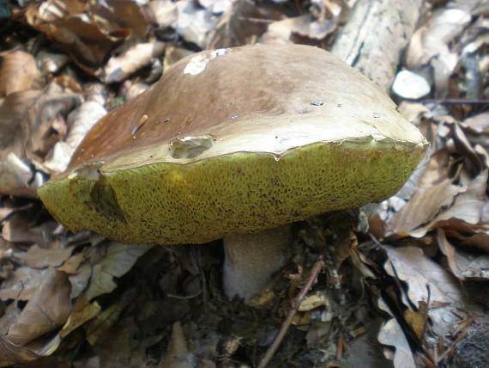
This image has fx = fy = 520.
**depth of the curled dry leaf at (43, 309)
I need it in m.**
0.204

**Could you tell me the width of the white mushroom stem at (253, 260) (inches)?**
0.9

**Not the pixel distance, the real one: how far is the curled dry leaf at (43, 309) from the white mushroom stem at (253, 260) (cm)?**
8.5

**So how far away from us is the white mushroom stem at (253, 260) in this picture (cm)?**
20.2

